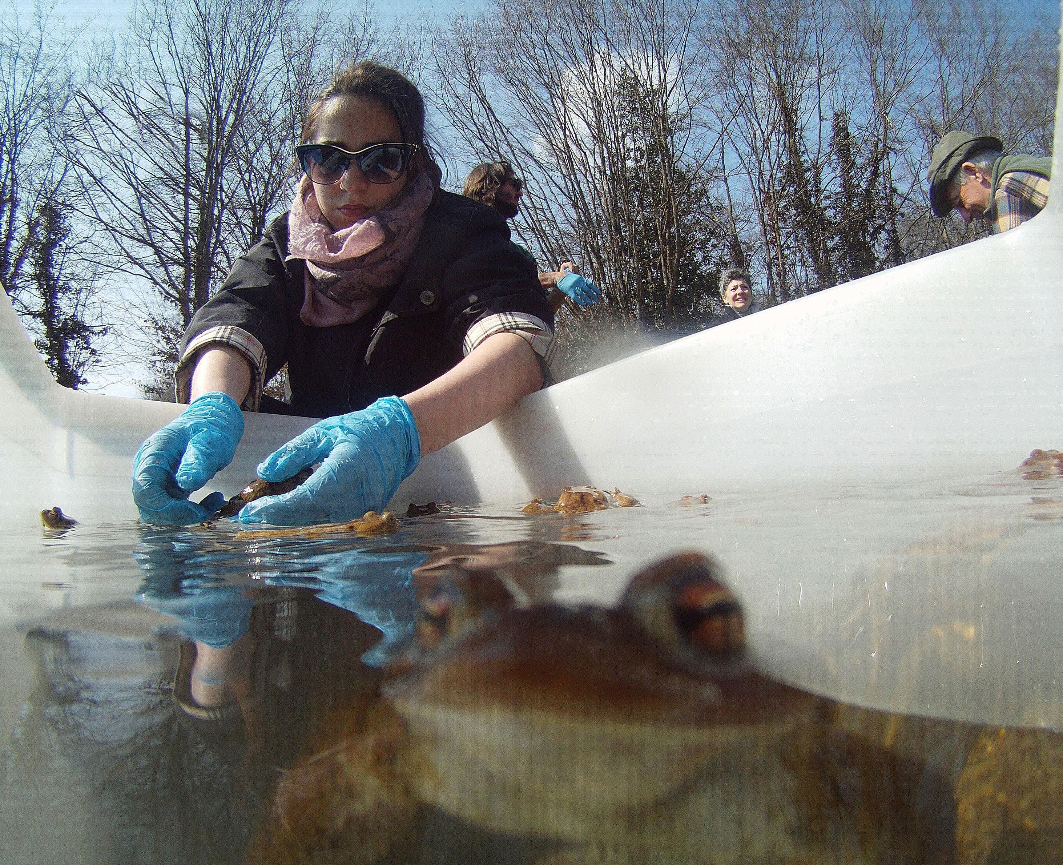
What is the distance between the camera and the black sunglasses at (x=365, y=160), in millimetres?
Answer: 993 millimetres
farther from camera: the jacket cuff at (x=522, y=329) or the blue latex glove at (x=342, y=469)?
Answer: the jacket cuff
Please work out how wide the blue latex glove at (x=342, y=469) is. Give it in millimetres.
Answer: 96 millimetres
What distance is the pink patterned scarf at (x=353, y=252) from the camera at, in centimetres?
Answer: 93.9 centimetres
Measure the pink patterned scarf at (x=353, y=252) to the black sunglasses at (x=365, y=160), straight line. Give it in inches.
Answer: 5.7 inches
